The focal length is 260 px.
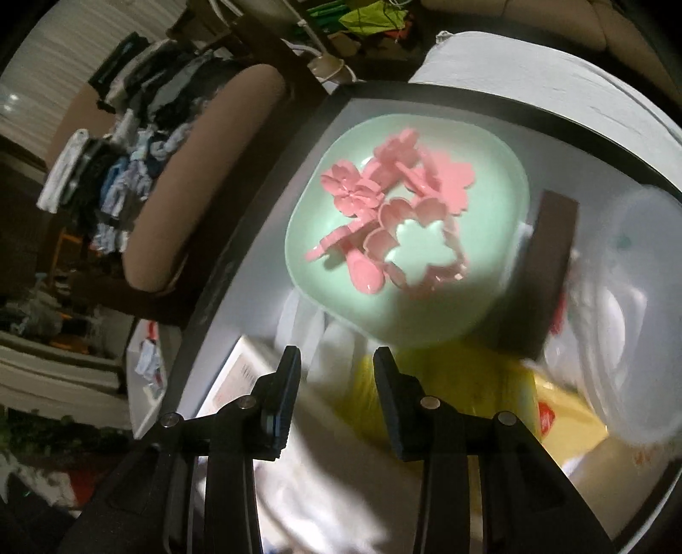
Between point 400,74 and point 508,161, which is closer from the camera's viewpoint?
point 508,161

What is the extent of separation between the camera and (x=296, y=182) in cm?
14.7

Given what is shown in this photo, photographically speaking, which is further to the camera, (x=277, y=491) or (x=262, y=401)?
(x=277, y=491)

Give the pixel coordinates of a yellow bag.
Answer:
[460, 375]

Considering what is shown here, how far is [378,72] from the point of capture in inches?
34.00

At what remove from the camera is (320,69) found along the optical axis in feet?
2.362

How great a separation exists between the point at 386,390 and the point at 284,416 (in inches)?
1.41

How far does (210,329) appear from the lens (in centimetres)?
14.8

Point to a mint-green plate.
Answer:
(481,264)

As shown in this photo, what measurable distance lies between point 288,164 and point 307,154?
1.3 centimetres

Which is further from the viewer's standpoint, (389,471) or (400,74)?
(400,74)

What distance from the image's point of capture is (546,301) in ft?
0.309

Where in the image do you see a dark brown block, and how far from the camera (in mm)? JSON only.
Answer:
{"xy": [550, 264], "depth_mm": 96}

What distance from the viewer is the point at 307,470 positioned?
0.113 meters

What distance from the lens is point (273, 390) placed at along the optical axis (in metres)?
0.082

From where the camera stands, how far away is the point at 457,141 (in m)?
0.116

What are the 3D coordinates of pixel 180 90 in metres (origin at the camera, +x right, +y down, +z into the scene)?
(-0.412, -0.511, 0.466)

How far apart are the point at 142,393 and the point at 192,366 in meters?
0.885

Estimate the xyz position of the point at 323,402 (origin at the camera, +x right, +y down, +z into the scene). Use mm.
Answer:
(-6, 66, 132)

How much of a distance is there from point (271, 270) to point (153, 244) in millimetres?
552
